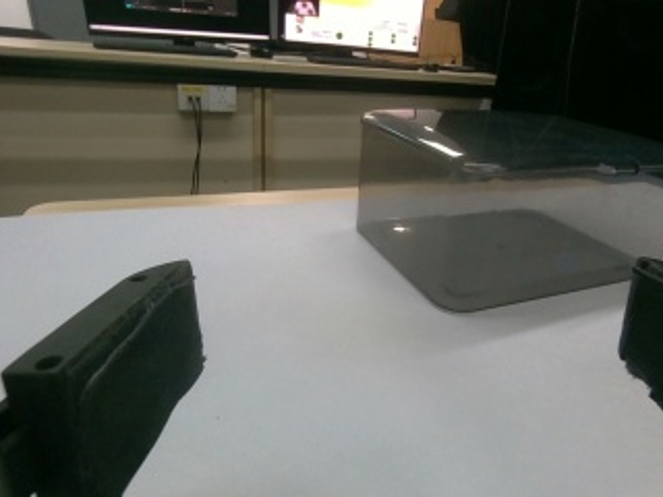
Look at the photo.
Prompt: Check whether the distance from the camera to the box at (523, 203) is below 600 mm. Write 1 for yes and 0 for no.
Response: 1

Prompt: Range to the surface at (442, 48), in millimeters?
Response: 2003 mm

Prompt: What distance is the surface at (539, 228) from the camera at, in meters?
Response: 0.282 m

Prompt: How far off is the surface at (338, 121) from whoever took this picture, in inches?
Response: 63.6 in

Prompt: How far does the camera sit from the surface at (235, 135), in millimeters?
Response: 1497 mm

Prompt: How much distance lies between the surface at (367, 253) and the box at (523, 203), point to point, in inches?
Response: 5.4 in

